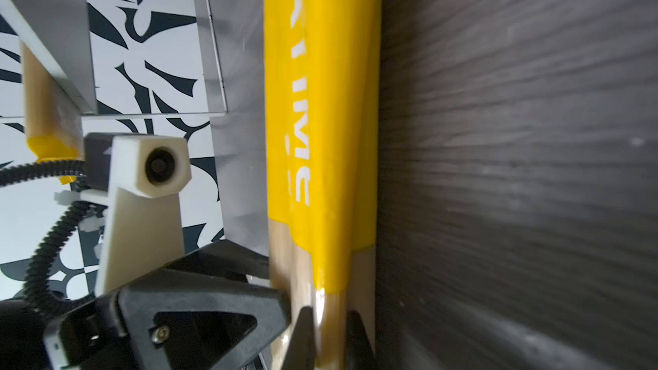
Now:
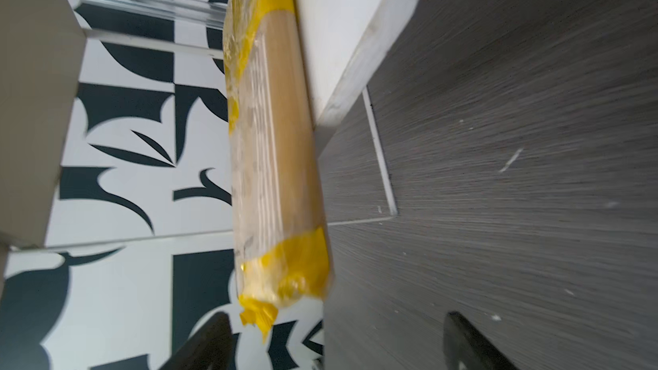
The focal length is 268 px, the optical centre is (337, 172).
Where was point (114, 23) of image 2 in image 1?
out of view
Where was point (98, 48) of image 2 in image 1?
out of view
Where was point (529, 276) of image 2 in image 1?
[252, 131]
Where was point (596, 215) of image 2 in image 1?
[257, 76]
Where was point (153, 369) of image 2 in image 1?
[68, 264]
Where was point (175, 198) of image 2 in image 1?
hidden
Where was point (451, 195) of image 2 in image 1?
[235, 85]
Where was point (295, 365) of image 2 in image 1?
hidden
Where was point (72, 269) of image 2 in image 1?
out of view
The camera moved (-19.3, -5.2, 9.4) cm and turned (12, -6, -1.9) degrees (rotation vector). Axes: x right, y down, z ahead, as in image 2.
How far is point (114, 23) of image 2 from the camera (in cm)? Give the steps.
Same point in image 1: out of view, so can't triangulate
Depth by eye ≈ 52.2 cm
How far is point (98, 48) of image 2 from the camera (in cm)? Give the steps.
Same point in image 1: out of view, so can't triangulate
Depth by eye ≈ 50.9 cm
